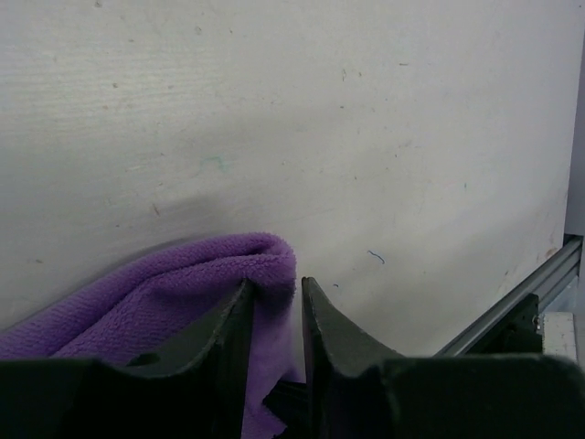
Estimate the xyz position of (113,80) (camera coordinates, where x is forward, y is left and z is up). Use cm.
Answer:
(14.9, 7.8, 6.0)

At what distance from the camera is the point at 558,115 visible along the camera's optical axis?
0.458 meters

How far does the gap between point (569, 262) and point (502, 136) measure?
1.152 feet

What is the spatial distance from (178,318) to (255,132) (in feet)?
0.339

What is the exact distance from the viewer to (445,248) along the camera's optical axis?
0.338 m

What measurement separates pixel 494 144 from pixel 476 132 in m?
0.041

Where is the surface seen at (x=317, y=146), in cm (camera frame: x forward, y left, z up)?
(22.2, -1.2, 4.7)

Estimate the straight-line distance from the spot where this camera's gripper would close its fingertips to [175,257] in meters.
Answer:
0.049

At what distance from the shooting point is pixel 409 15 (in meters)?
0.254

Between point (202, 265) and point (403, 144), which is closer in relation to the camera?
point (202, 265)

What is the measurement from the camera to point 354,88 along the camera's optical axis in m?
0.233

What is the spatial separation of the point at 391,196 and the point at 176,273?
0.178 m

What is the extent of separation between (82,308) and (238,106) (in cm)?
11.9

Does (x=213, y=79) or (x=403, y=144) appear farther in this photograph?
(x=403, y=144)

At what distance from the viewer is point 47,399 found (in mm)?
31

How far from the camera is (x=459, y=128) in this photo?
0.319 metres

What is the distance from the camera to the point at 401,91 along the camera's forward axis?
0.263 m

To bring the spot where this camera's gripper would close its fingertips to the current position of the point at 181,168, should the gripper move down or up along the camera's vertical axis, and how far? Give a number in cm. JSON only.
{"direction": "up", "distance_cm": 5.0}

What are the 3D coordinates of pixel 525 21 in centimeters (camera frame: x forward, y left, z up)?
(36.3, -23.3, 20.7)

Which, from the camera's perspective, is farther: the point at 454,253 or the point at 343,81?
the point at 454,253

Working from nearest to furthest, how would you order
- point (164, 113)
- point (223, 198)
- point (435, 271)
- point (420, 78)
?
1. point (164, 113)
2. point (223, 198)
3. point (420, 78)
4. point (435, 271)

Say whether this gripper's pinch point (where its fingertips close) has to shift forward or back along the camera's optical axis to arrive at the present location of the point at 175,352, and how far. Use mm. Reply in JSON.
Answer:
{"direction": "back", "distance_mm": 71}

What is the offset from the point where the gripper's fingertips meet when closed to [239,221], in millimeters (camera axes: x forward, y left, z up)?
(48, 25, 25)

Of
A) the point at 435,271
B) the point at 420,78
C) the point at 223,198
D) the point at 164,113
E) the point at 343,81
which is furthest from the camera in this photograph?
the point at 435,271

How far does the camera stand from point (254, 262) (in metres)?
0.141

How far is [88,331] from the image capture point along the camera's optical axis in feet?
0.481

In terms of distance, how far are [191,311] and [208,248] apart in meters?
0.029
